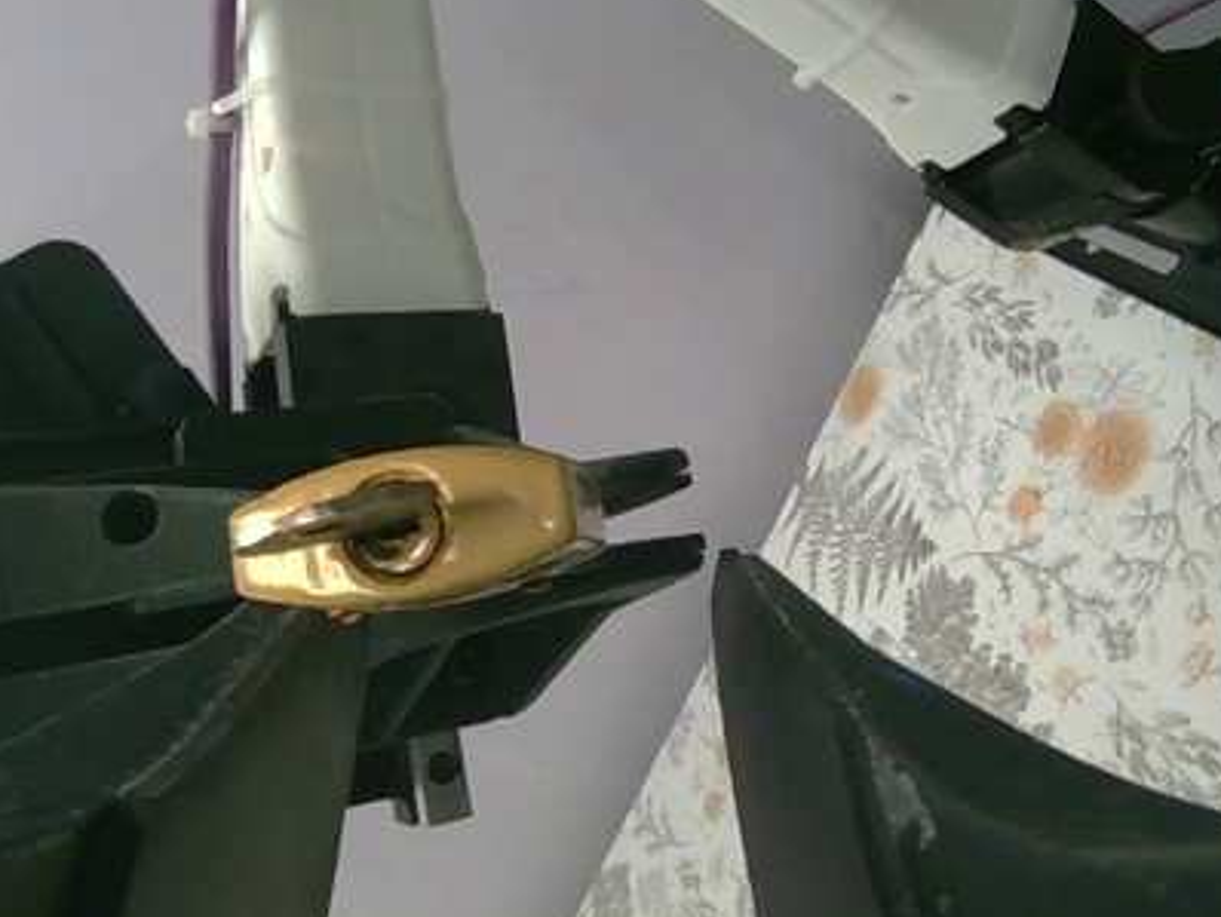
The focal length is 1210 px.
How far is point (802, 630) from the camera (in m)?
0.11
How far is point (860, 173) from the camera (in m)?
0.76
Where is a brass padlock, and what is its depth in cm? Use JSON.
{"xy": [424, 525], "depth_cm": 10.1}
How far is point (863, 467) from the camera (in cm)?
71.8
